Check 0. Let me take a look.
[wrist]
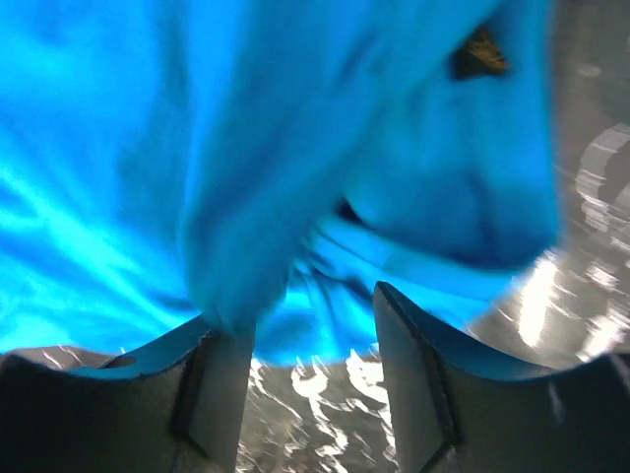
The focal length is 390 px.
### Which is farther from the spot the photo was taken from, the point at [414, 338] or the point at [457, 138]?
The point at [457, 138]

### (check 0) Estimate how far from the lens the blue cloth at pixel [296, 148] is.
~4.0 in

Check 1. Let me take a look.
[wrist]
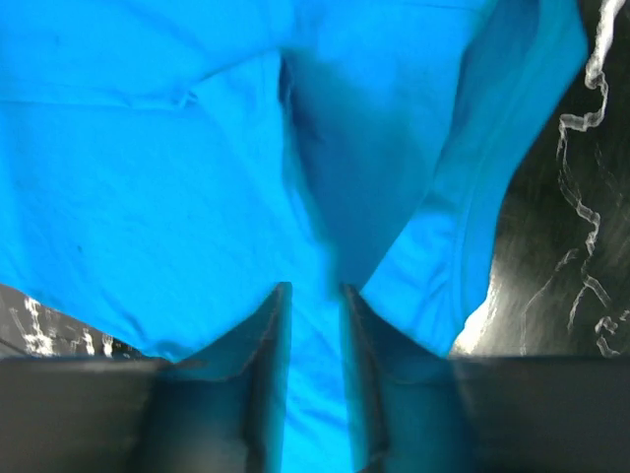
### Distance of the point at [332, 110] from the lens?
~9.1 in

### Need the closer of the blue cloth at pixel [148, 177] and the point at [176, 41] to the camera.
The point at [176, 41]

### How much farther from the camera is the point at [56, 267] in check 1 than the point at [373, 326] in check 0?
10.6 in

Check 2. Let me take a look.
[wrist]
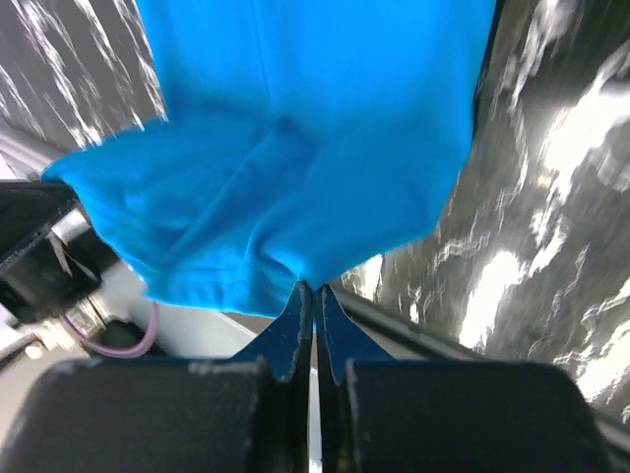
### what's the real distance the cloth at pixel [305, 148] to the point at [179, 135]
~3.5 in

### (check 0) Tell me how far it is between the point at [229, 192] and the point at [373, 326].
~3.4 in

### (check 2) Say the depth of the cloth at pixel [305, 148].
~9.0 in

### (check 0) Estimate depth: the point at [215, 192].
~4.0 in

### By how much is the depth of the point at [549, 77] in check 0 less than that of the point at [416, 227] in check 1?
4.6 in

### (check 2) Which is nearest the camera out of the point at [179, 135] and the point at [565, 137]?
The point at [565, 137]

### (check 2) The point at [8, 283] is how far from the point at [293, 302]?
~15.0 in

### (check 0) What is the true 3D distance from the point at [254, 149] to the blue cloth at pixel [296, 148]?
~0.4 in

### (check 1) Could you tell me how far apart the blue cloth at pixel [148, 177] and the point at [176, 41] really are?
~4.4 in

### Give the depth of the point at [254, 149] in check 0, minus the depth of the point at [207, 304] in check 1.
-9.3 in

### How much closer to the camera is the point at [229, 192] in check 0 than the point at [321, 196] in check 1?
5.4 in

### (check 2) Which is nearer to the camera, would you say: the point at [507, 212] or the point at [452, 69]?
The point at [452, 69]

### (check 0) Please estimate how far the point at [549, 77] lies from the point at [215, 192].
~4.1 in

